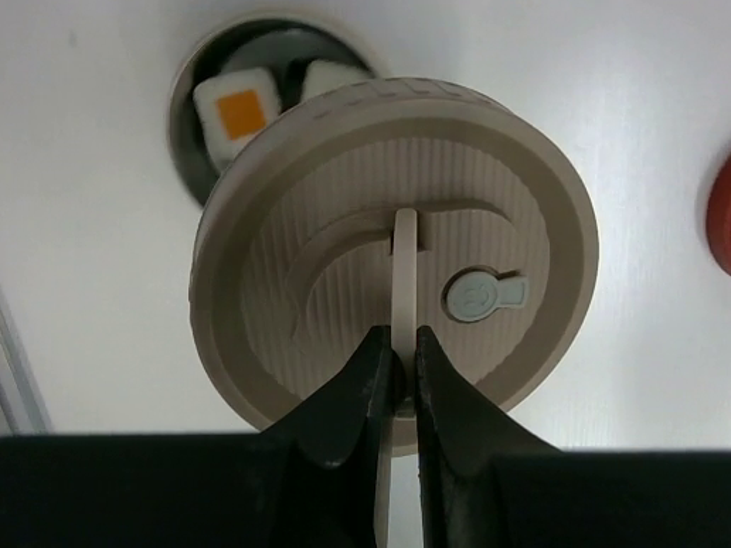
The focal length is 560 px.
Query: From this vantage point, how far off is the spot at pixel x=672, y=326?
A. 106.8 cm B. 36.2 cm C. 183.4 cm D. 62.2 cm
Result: B
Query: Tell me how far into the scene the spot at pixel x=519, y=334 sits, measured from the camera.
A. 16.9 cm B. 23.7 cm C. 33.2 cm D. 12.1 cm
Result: A
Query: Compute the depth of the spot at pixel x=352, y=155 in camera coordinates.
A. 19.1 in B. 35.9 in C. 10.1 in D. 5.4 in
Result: D
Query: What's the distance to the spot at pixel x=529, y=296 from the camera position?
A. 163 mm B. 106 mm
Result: A
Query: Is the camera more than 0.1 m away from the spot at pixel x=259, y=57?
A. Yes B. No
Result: A
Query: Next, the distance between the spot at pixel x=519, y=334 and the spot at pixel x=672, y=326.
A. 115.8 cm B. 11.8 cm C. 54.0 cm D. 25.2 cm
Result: D
